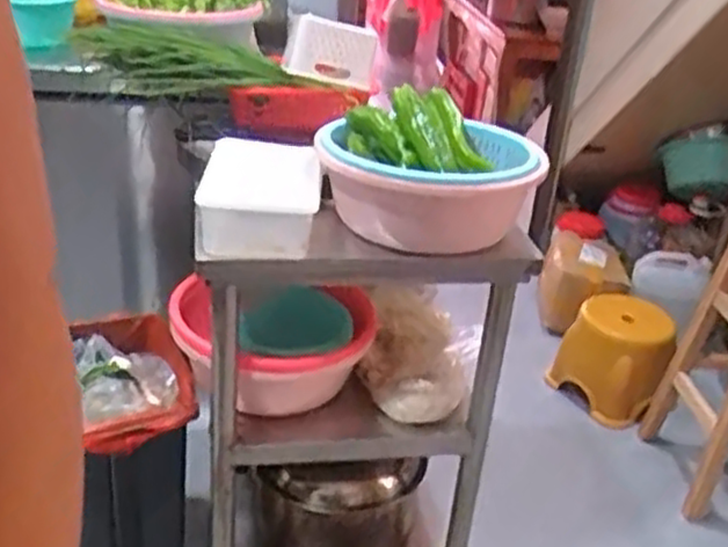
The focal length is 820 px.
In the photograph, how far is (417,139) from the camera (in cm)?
111.2

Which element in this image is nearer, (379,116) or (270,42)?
(379,116)

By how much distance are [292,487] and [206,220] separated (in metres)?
0.491

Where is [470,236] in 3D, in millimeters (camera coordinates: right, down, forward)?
(133, -46, 1030)

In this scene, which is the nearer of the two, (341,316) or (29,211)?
(29,211)

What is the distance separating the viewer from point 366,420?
4.260 feet

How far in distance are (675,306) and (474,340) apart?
965mm

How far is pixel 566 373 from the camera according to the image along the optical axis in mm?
2062

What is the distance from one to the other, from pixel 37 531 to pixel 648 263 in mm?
2193

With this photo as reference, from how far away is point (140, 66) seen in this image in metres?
1.266

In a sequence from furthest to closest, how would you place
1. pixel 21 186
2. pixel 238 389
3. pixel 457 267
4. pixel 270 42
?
pixel 270 42
pixel 238 389
pixel 457 267
pixel 21 186

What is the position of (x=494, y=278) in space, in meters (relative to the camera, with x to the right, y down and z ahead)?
(0.180, 0.007, 1.128)

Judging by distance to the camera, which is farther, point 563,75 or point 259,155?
point 563,75

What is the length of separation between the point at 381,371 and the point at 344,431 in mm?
112

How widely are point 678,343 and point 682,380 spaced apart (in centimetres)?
22.0

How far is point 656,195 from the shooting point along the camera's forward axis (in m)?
2.351

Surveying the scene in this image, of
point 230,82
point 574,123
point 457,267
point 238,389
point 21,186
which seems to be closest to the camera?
point 21,186

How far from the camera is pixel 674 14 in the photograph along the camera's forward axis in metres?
2.110

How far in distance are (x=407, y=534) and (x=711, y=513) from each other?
707 millimetres

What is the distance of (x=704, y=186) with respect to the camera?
7.940 ft

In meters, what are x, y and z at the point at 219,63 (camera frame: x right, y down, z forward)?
(-0.228, -0.333, 1.300)

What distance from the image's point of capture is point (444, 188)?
3.388 ft

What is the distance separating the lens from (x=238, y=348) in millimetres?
1142
